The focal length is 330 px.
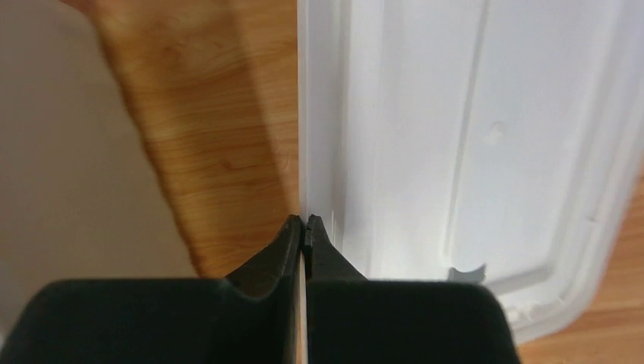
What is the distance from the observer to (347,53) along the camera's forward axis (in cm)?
18.2

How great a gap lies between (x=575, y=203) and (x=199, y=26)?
0.902 ft

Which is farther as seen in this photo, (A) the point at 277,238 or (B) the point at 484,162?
(B) the point at 484,162

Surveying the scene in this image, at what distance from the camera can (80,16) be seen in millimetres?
190

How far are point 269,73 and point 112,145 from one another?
4.05 inches

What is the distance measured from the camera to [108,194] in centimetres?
18.2

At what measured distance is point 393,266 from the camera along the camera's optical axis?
229 millimetres

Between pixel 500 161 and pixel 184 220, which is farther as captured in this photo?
pixel 184 220

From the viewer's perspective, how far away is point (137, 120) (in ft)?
0.699

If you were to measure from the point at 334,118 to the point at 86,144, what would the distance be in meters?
0.134

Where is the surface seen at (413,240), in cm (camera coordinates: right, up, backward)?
(6.5, -4.1, -22.5)

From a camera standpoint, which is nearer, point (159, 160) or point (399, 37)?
point (399, 37)

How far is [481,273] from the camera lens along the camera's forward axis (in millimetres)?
239

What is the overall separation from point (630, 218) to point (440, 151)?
0.153 m

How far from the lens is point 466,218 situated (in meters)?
0.223

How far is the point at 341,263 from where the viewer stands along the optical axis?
0.088 m

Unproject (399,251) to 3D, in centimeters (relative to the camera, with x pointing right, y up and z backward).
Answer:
(5.6, -4.9, -22.6)
